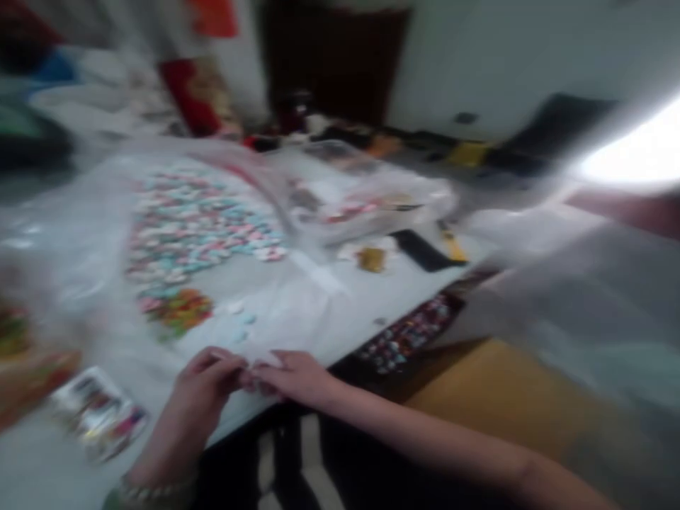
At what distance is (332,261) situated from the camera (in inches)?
21.34

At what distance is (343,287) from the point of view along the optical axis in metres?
0.495

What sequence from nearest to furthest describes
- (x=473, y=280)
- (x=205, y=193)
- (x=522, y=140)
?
(x=205, y=193), (x=473, y=280), (x=522, y=140)

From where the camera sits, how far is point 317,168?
32.85 inches

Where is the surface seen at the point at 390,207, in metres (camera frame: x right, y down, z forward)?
(0.105, -0.134, 0.506)

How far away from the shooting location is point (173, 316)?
389mm

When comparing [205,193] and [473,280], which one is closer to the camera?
[205,193]

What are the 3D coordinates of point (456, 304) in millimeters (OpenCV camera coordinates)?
(369, 212, 780)

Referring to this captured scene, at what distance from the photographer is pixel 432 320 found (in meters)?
0.719

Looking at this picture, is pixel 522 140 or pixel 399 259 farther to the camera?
pixel 522 140

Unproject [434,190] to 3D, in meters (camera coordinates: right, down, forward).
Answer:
(0.228, -0.209, 0.597)

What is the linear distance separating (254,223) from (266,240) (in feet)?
0.231

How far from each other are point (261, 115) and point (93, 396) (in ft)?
5.503

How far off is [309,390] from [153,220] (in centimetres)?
53.3

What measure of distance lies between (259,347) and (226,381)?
0.118 metres

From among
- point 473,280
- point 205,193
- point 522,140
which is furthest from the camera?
point 522,140

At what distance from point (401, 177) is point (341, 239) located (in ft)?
0.883

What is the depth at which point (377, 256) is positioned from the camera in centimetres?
54.5

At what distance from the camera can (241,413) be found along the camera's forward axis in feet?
1.053

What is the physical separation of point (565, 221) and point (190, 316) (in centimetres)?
297.0

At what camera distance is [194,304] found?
1.369 feet

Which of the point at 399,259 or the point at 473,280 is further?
the point at 473,280

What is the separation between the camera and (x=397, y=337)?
649 mm
